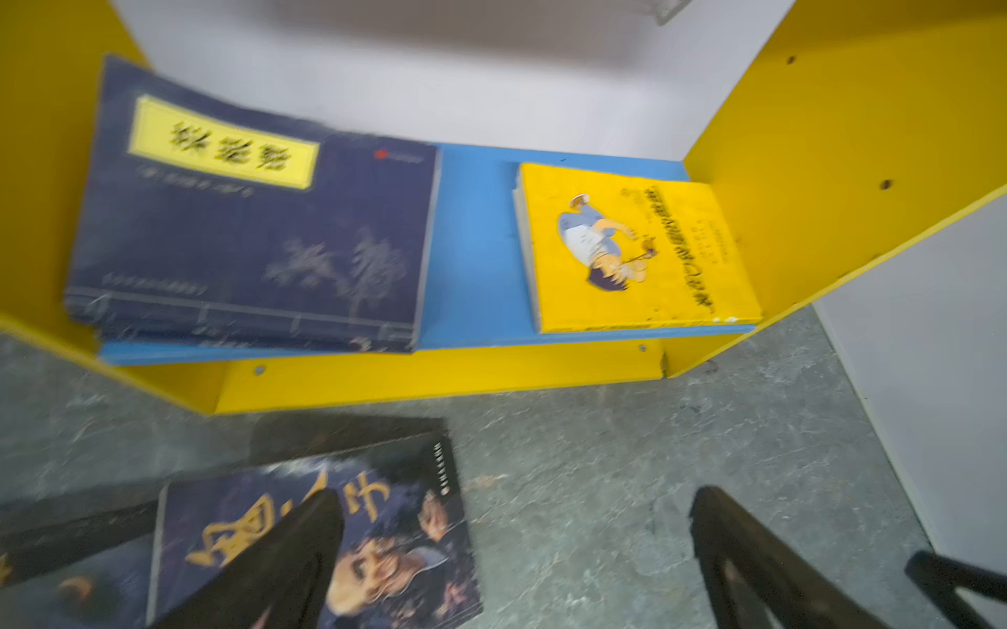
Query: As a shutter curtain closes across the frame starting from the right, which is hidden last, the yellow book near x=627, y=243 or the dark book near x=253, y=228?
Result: the dark book
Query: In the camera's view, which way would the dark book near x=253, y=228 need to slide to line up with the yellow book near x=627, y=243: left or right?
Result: right
